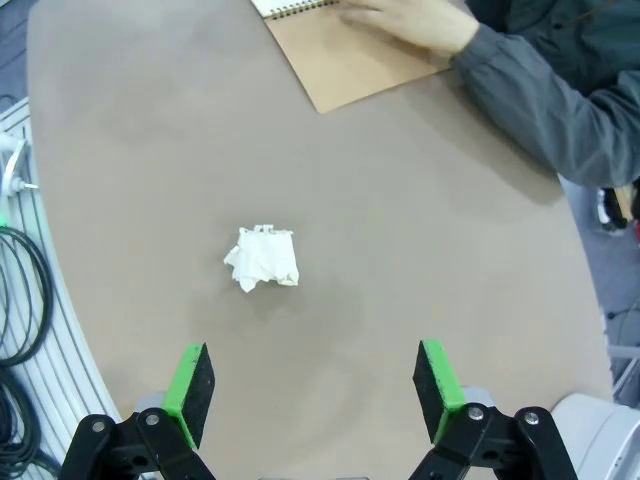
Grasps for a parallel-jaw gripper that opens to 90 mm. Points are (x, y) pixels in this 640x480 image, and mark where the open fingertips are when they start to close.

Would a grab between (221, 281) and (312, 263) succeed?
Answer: Yes

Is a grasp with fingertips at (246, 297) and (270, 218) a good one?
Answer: Yes

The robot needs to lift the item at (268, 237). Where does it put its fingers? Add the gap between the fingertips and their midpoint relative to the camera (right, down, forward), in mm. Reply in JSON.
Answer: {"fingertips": [[251, 213], [282, 302]], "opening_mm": 88, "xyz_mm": [-50, 9, 337]}

